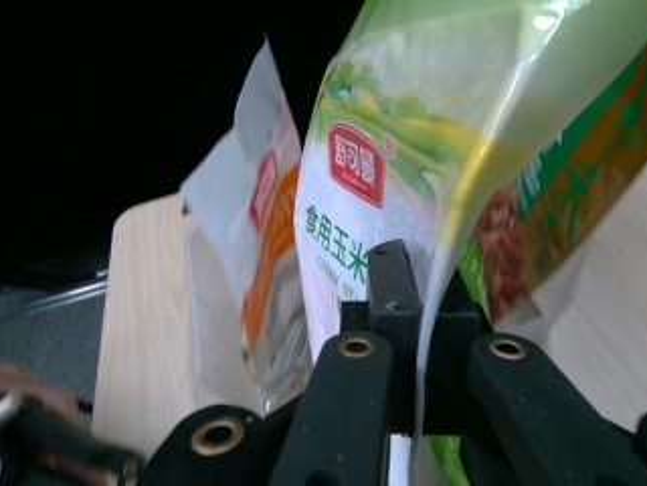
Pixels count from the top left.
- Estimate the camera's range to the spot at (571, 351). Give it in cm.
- 29.1 cm.
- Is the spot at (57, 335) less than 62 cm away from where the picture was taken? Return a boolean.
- False
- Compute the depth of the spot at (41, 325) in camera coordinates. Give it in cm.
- 124.1 cm.
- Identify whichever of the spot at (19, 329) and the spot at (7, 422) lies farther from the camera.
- The spot at (19, 329).
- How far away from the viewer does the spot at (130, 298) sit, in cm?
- 39.9 cm.
